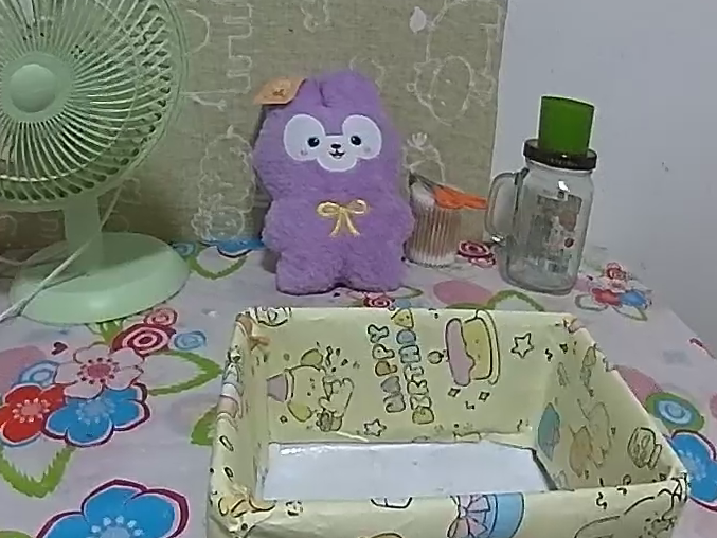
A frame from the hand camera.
To centre the green desk fan, which direction would be counterproductive to pan, right or left?
right

If my eyes are on the purple plush toy and I'm where the camera is, should I glance right or left to spot the green desk fan?
left

